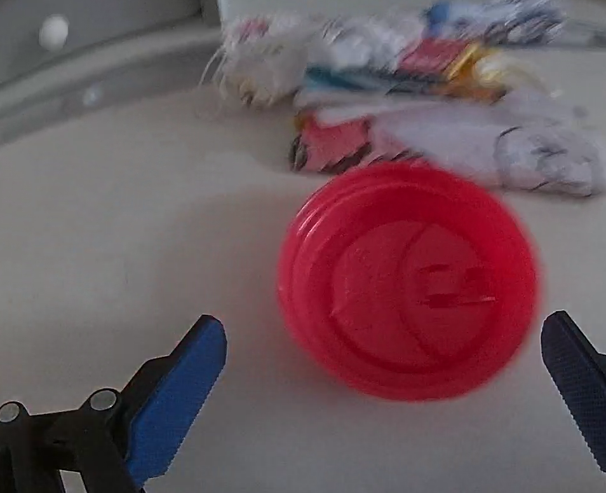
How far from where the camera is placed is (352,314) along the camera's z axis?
0.422 feet

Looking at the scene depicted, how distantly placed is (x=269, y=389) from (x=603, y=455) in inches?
4.02

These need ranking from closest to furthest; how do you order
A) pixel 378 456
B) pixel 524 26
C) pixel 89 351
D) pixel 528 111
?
pixel 378 456
pixel 89 351
pixel 528 111
pixel 524 26

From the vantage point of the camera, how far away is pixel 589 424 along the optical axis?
6.6 centimetres

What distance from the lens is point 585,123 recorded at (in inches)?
6.89

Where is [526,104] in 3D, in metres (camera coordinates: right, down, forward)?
(0.110, -0.071, 0.162)

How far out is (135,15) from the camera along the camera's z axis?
237mm

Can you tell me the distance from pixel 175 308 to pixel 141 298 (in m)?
0.016

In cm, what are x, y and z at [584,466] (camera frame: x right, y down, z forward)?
(9.3, 8.2, 9.5)

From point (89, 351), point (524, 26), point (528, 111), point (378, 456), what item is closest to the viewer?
point (378, 456)

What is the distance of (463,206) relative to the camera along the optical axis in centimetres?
13.2

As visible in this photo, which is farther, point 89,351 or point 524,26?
point 524,26

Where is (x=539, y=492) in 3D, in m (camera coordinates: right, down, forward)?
(0.073, 0.087, 0.095)

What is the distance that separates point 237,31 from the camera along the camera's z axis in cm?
20.7

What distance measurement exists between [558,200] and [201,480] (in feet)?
0.614

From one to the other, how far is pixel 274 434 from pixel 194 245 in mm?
80

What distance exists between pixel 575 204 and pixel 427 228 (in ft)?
0.271

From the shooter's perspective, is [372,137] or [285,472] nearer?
[285,472]

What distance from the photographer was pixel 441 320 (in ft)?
0.404

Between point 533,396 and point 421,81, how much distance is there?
0.140 meters

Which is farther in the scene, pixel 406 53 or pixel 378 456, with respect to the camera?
pixel 406 53

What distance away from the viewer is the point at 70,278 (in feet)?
0.511

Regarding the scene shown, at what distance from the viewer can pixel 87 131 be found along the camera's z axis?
0.673ft
